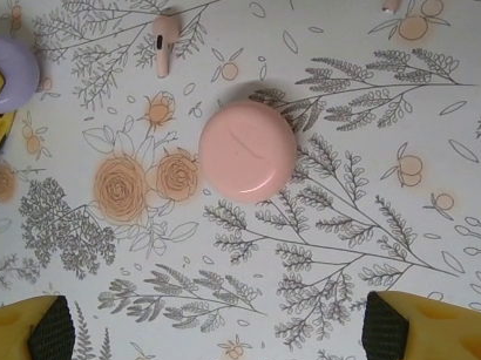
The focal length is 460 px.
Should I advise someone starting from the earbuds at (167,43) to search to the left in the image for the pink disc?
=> No.
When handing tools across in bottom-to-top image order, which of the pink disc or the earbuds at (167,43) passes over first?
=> The pink disc.
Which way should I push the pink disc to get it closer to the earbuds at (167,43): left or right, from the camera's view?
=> Left.
